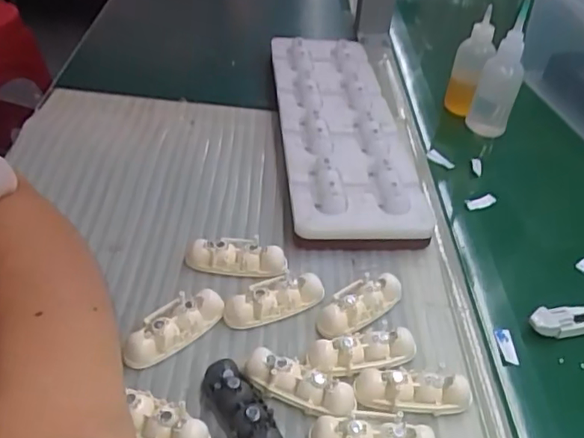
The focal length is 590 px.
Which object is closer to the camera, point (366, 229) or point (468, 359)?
point (468, 359)

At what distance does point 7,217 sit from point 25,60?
1.217m

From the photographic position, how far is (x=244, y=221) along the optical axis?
0.418 metres

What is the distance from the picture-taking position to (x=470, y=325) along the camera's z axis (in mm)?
365

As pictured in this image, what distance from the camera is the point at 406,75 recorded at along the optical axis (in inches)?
26.51

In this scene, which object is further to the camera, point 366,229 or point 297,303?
point 366,229

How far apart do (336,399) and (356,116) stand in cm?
28.3

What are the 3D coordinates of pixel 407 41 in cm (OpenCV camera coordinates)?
(15.7, -24.2, 79.5)

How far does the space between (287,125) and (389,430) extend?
28.6cm

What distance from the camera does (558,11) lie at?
0.633 metres

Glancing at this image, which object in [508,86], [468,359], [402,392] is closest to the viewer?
[402,392]

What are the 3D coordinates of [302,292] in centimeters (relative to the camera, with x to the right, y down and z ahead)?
(0.7, 4.5, 35.9)

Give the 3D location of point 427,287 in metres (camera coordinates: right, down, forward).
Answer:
(0.090, 0.046, 0.385)

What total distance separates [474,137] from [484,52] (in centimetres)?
8.0

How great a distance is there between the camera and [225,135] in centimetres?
50.6

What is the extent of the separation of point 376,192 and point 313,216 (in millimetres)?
55

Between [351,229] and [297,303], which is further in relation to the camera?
[351,229]

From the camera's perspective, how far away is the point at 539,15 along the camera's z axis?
25.20 inches

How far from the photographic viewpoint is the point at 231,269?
0.379 metres

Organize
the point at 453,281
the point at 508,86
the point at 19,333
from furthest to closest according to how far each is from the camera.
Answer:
the point at 508,86 > the point at 453,281 > the point at 19,333

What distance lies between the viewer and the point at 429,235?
0.406 metres

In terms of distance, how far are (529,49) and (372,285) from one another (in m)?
0.442

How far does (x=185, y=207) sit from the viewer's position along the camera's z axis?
1.402 feet
